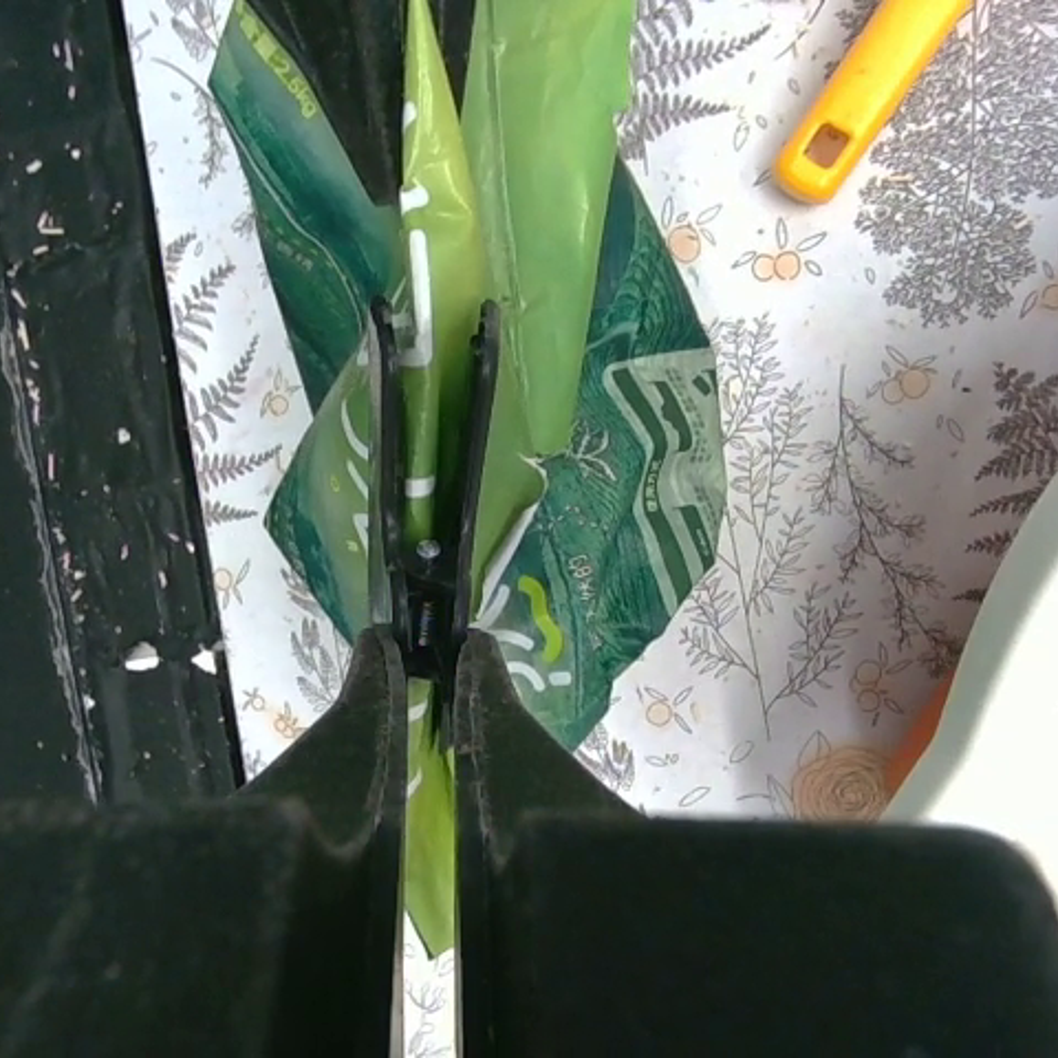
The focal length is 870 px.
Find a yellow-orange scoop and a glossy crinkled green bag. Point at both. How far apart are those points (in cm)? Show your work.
Yellow-orange scoop: at (869, 65), depth ≈ 27.0 cm
Glossy crinkled green bag: at (521, 210), depth ≈ 19.0 cm
Gap across the image ≈ 14.0 cm
Depth gap = 27.0 - 19.0 = 8.0 cm
Total distance = √(gap across the image² + depth gap²) = √(14.0² + 8.0²) = 16.1 cm
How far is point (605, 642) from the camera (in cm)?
22.4
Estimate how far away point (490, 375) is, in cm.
14.2
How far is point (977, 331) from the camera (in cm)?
29.9
